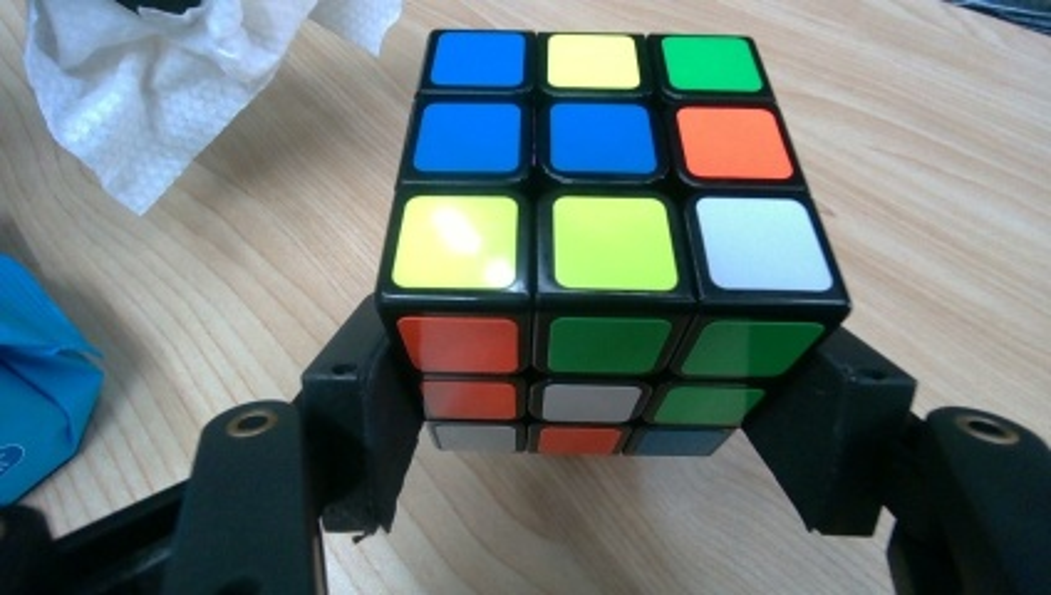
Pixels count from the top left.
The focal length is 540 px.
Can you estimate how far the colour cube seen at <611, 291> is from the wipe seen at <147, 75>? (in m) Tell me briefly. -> Best guess: 0.173m.
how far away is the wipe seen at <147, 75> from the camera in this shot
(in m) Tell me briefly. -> 0.160m or so.
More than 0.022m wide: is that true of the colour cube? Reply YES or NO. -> YES
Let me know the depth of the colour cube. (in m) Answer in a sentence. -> It's about 0.056m away.
